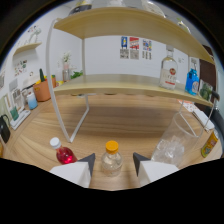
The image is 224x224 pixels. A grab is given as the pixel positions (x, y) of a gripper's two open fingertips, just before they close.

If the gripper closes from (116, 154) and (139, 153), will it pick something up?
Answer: No

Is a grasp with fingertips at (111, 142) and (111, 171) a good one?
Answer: Yes

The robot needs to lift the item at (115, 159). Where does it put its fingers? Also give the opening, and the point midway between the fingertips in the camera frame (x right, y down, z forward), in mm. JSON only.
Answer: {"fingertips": [[97, 159], [127, 155]], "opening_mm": 49, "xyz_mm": [1, 73, 127]}

